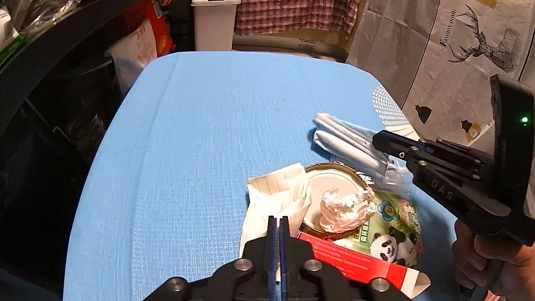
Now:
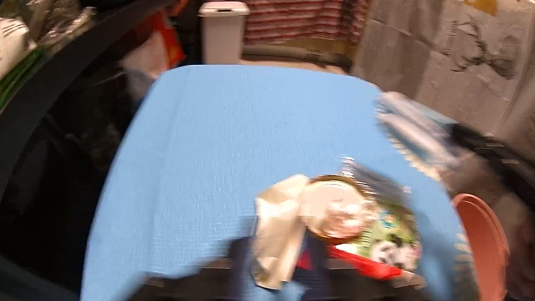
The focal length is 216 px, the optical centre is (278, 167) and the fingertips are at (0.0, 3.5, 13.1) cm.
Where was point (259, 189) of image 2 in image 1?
[251, 178]
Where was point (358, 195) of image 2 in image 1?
[357, 185]
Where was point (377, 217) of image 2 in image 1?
[377, 209]
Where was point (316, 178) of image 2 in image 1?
[312, 167]
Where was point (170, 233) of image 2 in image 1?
[153, 225]
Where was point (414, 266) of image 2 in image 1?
[416, 262]
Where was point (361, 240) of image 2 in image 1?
[360, 234]
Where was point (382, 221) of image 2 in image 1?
[382, 214]
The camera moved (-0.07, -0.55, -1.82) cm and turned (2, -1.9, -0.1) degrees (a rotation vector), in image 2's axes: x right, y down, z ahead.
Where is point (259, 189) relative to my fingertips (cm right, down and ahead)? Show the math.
In image 1: (251, 178)
Lens distortion: small
Without the rotation = (251, 178) rotated by (-2, 1.9, 0.1) degrees = (258, 185)
Parallax in y = 185 - 189 = -4 px, too small to triangulate
Depth ≈ 22.6 cm
Right of the camera = (x - centre x) × depth / focal length = (259 - 278) × 22.6 / 216 = -2.0 cm
Down from the camera = (y - centre y) × depth / focal length = (189 - 167) × 22.6 / 216 = 2.3 cm
From the fingertips = (right, down, depth) - fingertips = (-2.0, 2.3, 22.6) - (0.0, 3.5, 13.1) = (-2.0, -1.2, 9.5) cm
Would the fingertips close on that exact spot? no
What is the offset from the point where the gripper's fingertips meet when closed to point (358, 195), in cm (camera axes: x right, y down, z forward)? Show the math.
In image 1: (357, 185)
Lens distortion: small
Without the rotation = (357, 185) rotated by (-2, 1.9, 0.1) degrees = (365, 193)
Parallax in x = 365 - 358 = 7 px, too small to triangulate
Depth ≈ 22.2 cm
Right of the camera ≈ 8.6 cm
Down from the camera ≈ 3.0 cm
From the fingertips = (right, down, depth) - fingertips = (8.6, 3.0, 22.2) - (0.0, 3.5, 13.1) = (8.6, -0.5, 9.1) cm
Would the fingertips close on that exact spot? no
